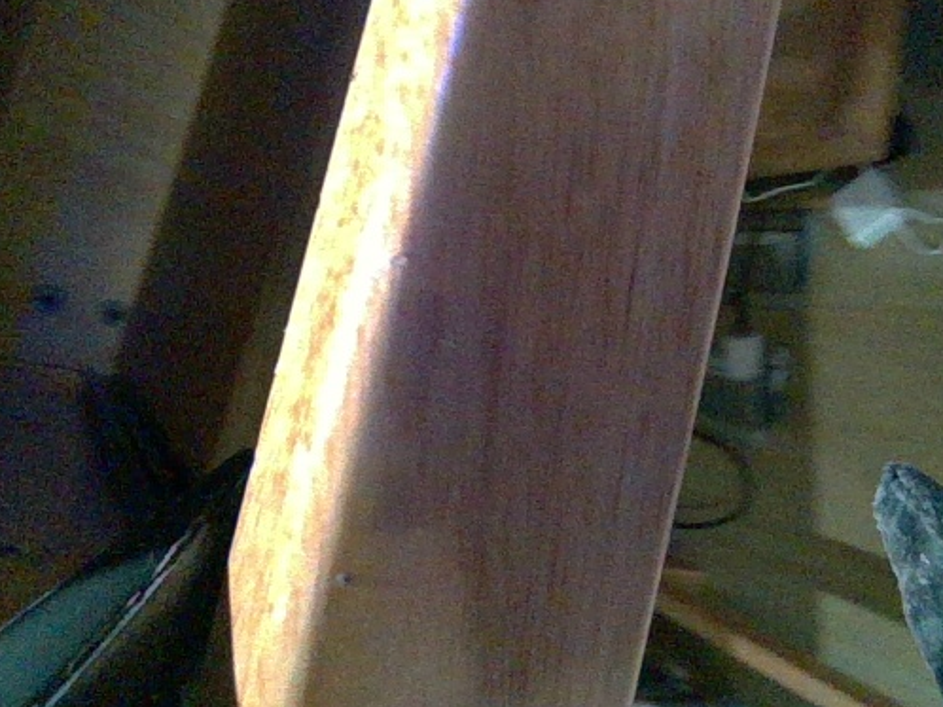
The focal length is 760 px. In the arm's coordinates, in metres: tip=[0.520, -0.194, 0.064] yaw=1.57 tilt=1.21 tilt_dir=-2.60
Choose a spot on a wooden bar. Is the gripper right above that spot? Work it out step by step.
Wooden bar: at (531, 239)
Spot straight below the gripper: (574, 486)
Gap right in the picture ~ 0.027 m, ignoring height (the point only appears left of the landing spot because of the viewpoint)
Gap up in the picture ~ 0.015 m
Picture right, in the arm's axes = (cos(yaw), sin(yaw)) = (cos(1.57), sin(1.57)) = (0.001, 1.000)
Picture up, in the arm's axes = (-sin(yaw), cos(yaw)) = (-1.000, 0.001)
Move = gap right * picture right + gap up * picture up = 0.027 * (0.001, 1.000) + 0.015 * (-1.000, 0.001) = (-0.015, 0.027) m
New position = tip + move = (0.520, -0.194) + (-0.015, 0.027) = (0.505, -0.167) m
Length of the move = sqrt((-0.015)**2 + 0.027**2) = 0.031 m
Lined up (within 0.02 m)? 0.031 >= 0.02, so no
